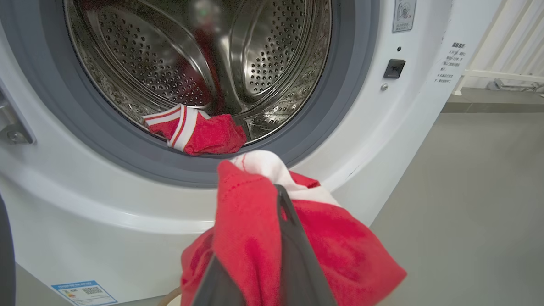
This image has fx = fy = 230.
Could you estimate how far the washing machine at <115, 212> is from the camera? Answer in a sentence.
The washing machine at <115, 212> appears at a camera distance of 0.278 m.
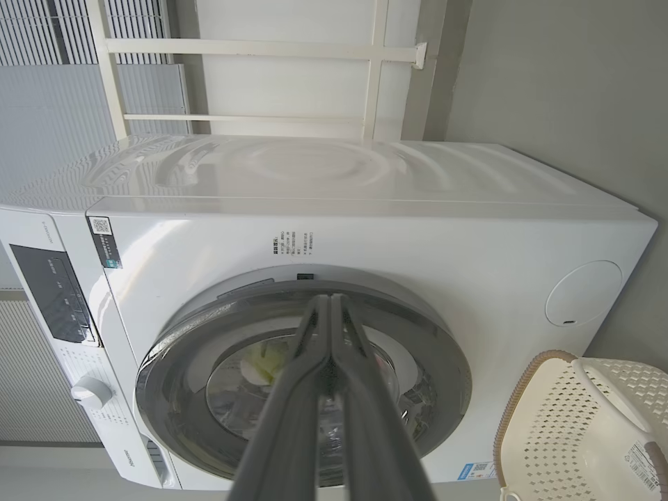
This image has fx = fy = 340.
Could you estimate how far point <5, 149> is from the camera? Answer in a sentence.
Point <5, 149> appears at a camera distance of 1.012 m.
